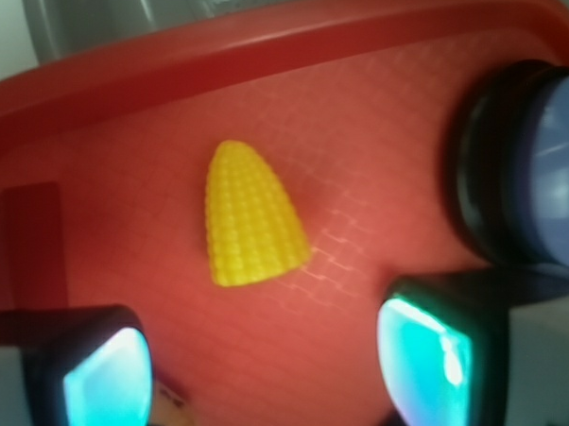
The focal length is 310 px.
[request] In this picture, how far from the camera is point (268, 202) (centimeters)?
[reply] roughly 8.8 cm
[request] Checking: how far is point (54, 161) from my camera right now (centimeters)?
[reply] roughly 9.6 cm
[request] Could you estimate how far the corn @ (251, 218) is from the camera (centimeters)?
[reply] roughly 8.5 cm
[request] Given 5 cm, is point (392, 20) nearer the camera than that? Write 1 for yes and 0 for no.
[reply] 0
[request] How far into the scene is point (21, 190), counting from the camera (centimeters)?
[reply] roughly 9.5 cm
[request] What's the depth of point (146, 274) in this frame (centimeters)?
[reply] roughly 10.7 cm
